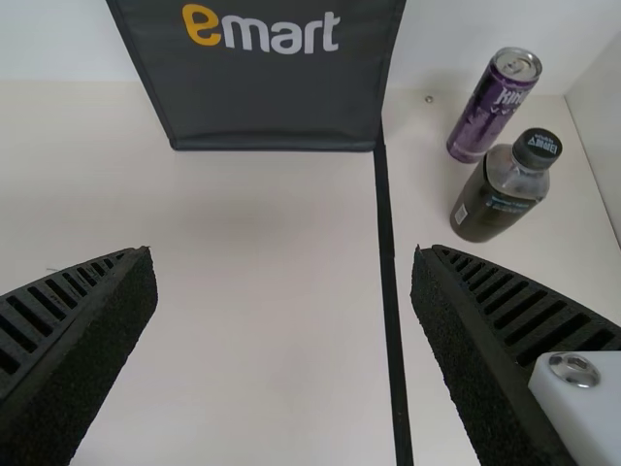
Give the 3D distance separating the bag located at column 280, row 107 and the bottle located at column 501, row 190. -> Close to 0.27 m.
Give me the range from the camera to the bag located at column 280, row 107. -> The camera is 0.47 m from the bag located at column 280, row 107.
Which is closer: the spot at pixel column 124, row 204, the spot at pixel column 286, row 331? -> That would be the spot at pixel column 286, row 331.
